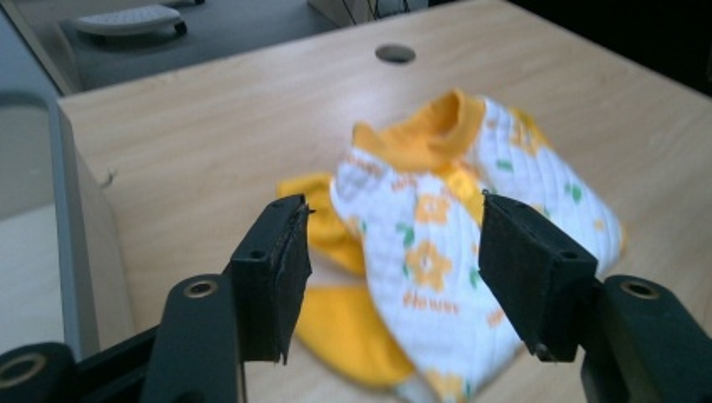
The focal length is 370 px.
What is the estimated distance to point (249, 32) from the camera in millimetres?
1626

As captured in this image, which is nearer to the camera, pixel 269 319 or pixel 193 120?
pixel 269 319

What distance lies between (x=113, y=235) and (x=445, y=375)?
22.5 cm

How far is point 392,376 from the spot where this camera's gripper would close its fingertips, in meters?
0.117

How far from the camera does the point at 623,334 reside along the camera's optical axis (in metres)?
0.056

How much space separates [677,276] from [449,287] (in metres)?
0.173

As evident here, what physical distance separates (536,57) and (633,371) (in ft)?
1.560

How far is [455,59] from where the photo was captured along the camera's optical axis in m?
0.433

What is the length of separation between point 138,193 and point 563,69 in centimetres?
46.4

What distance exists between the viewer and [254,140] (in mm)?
328

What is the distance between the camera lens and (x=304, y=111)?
357 millimetres

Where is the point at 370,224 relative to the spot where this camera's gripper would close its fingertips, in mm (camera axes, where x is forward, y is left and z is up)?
(114, 1, -6)

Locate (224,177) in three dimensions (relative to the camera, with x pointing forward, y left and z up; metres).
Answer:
(0.297, 0.108, 0.020)

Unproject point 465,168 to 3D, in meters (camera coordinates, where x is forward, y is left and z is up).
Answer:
(0.271, -0.082, 0.025)

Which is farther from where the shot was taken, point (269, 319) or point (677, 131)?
point (677, 131)

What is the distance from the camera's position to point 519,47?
0.459 m

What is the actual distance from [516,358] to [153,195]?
0.277 metres

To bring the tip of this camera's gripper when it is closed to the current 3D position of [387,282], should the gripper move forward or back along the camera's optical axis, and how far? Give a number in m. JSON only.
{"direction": "forward", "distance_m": 0.093}

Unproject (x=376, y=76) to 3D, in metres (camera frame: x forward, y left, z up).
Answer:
(0.403, -0.023, 0.139)

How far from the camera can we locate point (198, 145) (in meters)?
0.321

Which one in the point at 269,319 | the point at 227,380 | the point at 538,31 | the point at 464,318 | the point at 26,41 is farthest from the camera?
the point at 26,41

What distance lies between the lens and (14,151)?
23.5 cm

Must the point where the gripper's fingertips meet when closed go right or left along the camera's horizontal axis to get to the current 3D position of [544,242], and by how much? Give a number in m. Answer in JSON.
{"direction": "right", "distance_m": 0.028}

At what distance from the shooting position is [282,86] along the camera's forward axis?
0.385 m

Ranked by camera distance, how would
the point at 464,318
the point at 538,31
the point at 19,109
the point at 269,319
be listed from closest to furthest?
the point at 269,319 → the point at 464,318 → the point at 19,109 → the point at 538,31

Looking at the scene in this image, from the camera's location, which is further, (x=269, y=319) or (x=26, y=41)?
(x=26, y=41)

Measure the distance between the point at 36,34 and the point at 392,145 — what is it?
127.0cm
